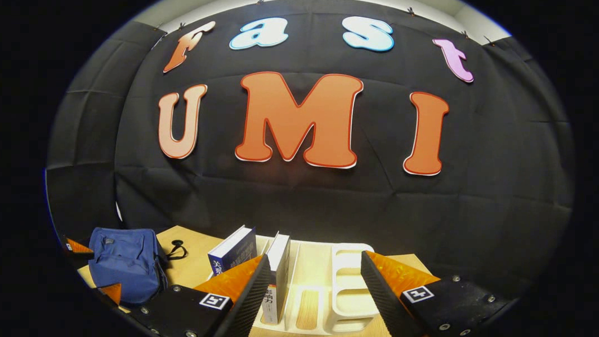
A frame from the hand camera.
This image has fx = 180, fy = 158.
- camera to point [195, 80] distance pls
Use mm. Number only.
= 535
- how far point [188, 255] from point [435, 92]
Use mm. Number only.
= 1114
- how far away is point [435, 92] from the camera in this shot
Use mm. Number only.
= 429
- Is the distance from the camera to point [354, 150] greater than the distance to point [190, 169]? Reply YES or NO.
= NO
